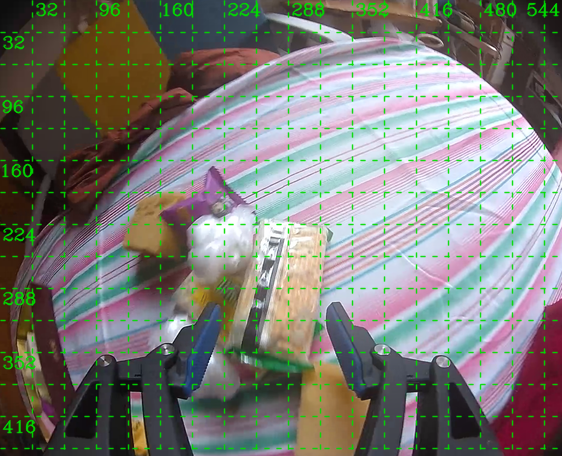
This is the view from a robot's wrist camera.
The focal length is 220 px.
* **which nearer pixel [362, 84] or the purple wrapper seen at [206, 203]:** purple wrapper seen at [206, 203]
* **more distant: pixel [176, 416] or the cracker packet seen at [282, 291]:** cracker packet seen at [282, 291]
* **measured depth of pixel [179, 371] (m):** 0.059
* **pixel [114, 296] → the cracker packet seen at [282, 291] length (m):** 0.200
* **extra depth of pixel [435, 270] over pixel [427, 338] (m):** 0.020
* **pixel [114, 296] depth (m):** 0.188
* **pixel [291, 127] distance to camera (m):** 0.230
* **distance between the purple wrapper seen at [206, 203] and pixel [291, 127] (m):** 0.132
